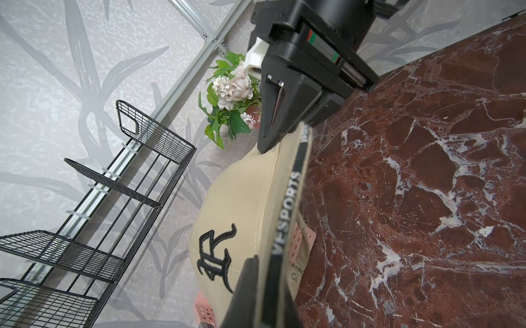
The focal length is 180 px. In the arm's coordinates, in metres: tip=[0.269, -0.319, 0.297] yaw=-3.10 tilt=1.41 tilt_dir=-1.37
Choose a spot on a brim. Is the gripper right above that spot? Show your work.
Brim: pixel (283, 199)
Where the gripper would land: below the image
Offset right in the image ~ 0.032 m
Offset up in the image ~ 0.011 m
Image right, in the arm's axes = (cos(yaw), sin(yaw)) = (cos(-3.10), sin(-3.10)) = (-0.999, -0.042)
Image up, in the arm's axes = (-sin(yaw), cos(yaw)) = (0.042, -0.999)
Move = offset right * image right + offset up * image up = 0.032 * (-0.999, -0.042) + 0.011 * (0.042, -0.999) = (-0.032, -0.012) m
Target = tip + move = (0.269, -0.319) + (-0.032, -0.012) = (0.237, -0.331) m
Distance to move = sqrt((-0.032)**2 + (-0.012)**2) = 0.034 m
Lined up (within 0.02 m)? 0.034 >= 0.02, so no
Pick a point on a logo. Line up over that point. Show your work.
Logo: pixel (214, 265)
Where the gripper would land: below the image
Offset right in the image ~ -0.051 m
Offset up in the image ~ 0.017 m
Image right, in the arm's axes = (cos(yaw), sin(yaw)) = (cos(-3.10), sin(-3.10)) = (-0.999, -0.042)
Image up, in the arm's axes = (-sin(yaw), cos(yaw)) = (0.042, -0.999)
Move = offset right * image right + offset up * image up = -0.051 * (-0.999, -0.042) + 0.017 * (0.042, -0.999) = (0.052, -0.015) m
Target = tip + move = (0.269, -0.319) + (0.052, -0.015) = (0.321, -0.334) m
Distance to move = sqrt(0.052**2 + (-0.015)**2) = 0.054 m
Lined up to begin with (within 0.02 m)? 0.054 >= 0.02, so no
